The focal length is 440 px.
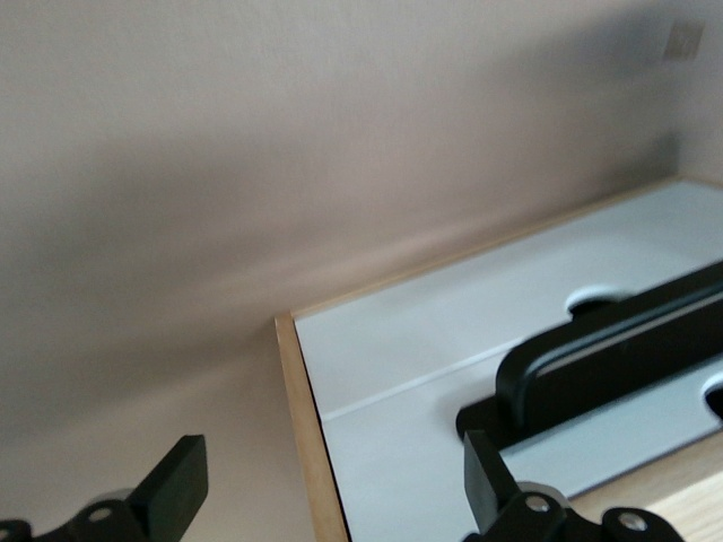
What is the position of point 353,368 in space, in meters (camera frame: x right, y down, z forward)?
(-0.007, 0.053, 0.250)

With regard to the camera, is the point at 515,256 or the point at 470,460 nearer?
the point at 470,460

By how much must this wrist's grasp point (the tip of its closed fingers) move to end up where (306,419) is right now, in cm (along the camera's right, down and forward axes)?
(-1.9, 1.1, 5.8)

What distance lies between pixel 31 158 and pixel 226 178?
9.8 cm

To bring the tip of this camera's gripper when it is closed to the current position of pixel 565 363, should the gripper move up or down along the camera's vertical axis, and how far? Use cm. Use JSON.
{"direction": "up", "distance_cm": 2.2}

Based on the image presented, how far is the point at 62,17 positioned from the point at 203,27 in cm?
6.3

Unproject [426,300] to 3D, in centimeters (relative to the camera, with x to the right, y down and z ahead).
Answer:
(4.1, 1.7, 29.3)

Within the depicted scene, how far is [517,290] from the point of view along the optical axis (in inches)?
11.03

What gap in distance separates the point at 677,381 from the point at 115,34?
31.7 cm

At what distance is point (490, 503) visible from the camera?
11.8 centimetres

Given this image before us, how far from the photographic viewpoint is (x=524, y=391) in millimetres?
188

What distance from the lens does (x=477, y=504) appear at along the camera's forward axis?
13.2 centimetres

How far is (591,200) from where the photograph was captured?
344 millimetres

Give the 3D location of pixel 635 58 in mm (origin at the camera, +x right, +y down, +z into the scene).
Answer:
(189, -152, 303)

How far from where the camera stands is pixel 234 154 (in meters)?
0.254

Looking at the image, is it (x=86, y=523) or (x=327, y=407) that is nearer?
(x=86, y=523)

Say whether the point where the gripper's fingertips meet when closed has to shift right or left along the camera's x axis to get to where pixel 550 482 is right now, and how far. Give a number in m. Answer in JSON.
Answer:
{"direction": "right", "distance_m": 0.083}

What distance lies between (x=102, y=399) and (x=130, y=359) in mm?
36

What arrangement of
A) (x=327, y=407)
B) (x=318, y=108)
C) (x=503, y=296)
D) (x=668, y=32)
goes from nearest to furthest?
(x=327, y=407) < (x=318, y=108) < (x=503, y=296) < (x=668, y=32)

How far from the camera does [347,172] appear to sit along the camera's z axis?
0.911ft

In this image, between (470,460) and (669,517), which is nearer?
(470,460)

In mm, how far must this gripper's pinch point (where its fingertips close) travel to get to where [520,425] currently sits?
82

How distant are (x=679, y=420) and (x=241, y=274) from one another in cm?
24.5

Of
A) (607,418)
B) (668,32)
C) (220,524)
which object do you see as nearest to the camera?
(607,418)

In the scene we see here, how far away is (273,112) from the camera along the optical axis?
251mm

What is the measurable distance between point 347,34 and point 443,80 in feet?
0.216

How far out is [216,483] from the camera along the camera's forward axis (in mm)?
349
